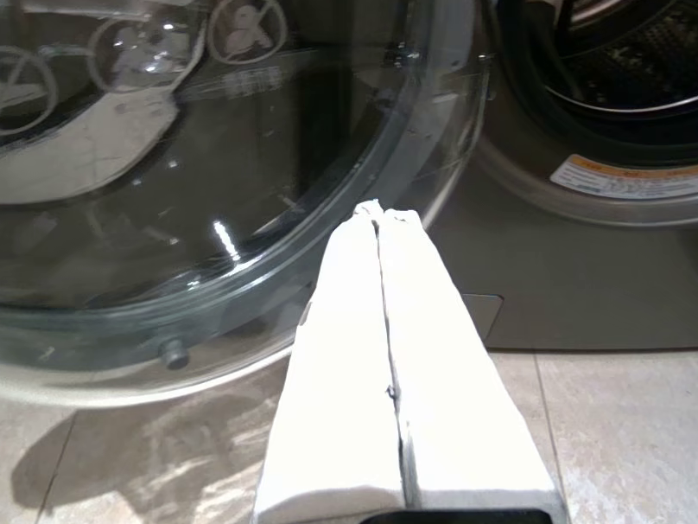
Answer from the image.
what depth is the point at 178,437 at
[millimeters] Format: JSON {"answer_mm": 786}
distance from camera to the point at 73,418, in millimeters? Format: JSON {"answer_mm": 801}
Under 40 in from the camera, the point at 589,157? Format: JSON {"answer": true}
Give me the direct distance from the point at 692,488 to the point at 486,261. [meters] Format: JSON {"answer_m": 0.420}
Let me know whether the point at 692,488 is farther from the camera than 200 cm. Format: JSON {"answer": false}
